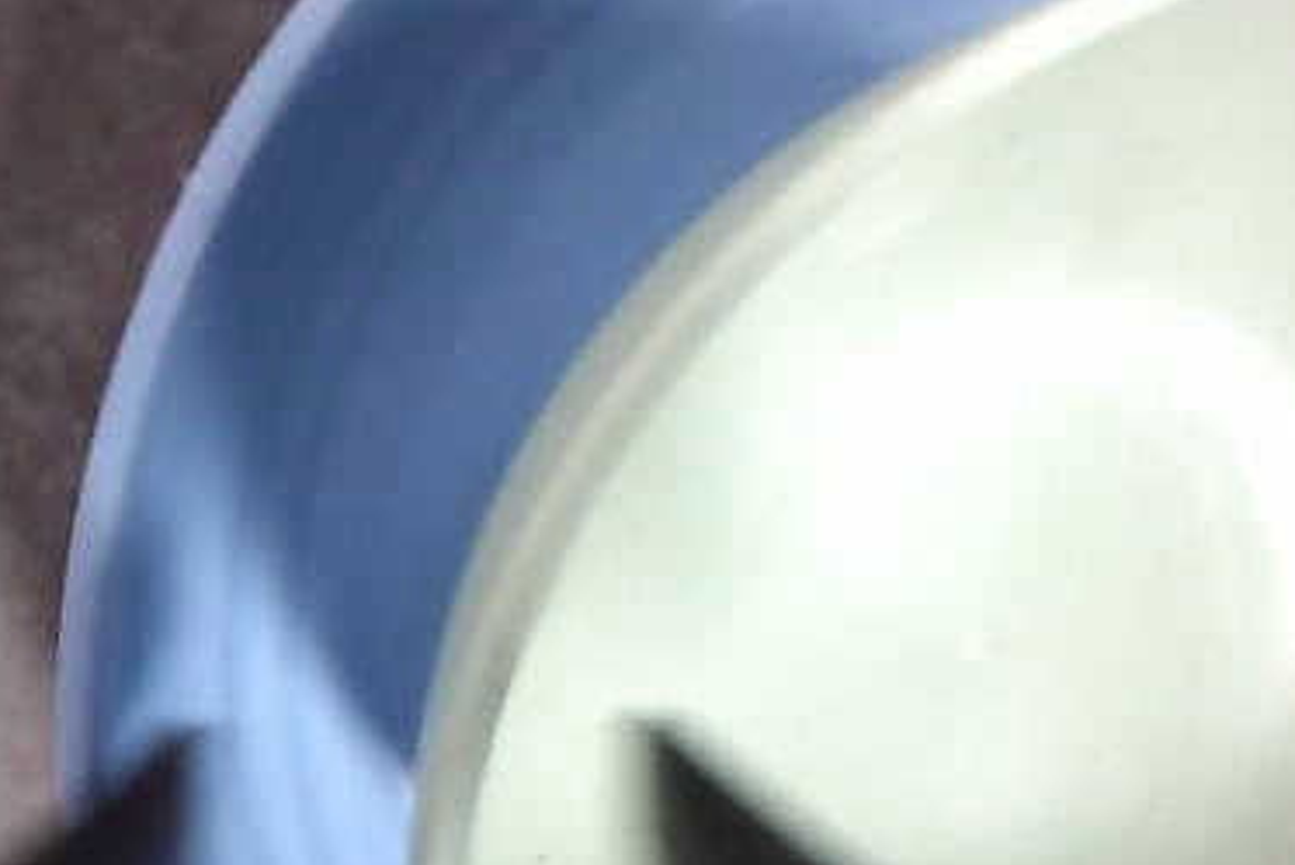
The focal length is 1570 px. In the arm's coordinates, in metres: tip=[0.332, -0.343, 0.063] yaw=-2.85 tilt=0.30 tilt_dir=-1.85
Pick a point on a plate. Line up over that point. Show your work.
Plate: at (335, 317)
Spot straight below the gripper: (438, 763)
Offset right in the picture: about -0.004 m
Offset up in the picture: about 0.034 m
Picture right, in the arm's axes = (cos(yaw), sin(yaw)) = (cos(-2.85), sin(-2.85)) = (-0.958, -0.287)
Picture up, in the arm's axes = (-sin(yaw), cos(yaw)) = (0.287, -0.958)
Move = offset right * picture right + offset up * picture up = -0.004 * (-0.958, -0.287) + 0.034 * (0.287, -0.958) = (0.014, -0.031) m
Target = tip + move = (0.332, -0.343) + (0.014, -0.031) = (0.346, -0.374) m
Length of the move = sqrt(0.014^2 + (-0.031)^2) = 0.034 m
Lined up before moving (within 0.02 m)? 0.034 >= 0.02, so no
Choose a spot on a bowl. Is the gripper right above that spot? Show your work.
Bowl: at (1025, 595)
Spot straight below the gripper: (438, 763)
Offset right in the picture: about 0.064 m
Offset up in the picture: about 0.005 m
Picture right, in the arm's axes = (cos(yaw), sin(yaw)) = (cos(-2.85), sin(-2.85)) = (-0.958, -0.287)
Picture up, in the arm's axes = (-sin(yaw), cos(yaw)) = (0.287, -0.958)
Move = offset right * picture right + offset up * picture up = 0.064 * (-0.958, -0.287) + 0.005 * (0.287, -0.958) = (-0.060, -0.023) m
Target = tip + move = (0.332, -0.343) + (-0.060, -0.023) = (0.272, -0.366) m
Length of the move = sqrt((-0.060)^2 + (-0.023)^2) = 0.064 m
Lined up (within 0.02 m)? 0.064 >= 0.02, so no
